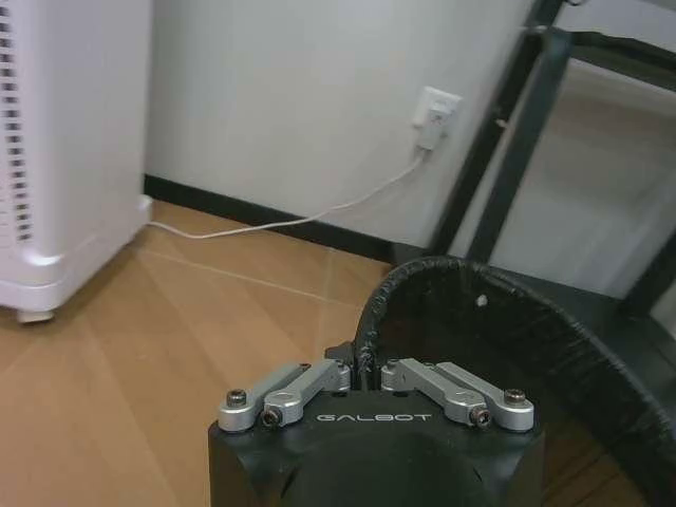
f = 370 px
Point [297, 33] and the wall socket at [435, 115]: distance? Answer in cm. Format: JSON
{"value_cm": 29.0}

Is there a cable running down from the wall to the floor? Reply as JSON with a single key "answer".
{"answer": "yes"}

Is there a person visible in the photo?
No, nobody is visible in the photo.

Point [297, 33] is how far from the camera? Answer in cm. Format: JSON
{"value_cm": 62.9}

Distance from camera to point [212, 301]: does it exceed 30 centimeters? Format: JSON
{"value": true}

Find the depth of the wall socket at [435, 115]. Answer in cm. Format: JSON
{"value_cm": 69.7}

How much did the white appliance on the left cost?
Can't tell from the photo.

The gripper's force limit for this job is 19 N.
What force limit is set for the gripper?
19 N

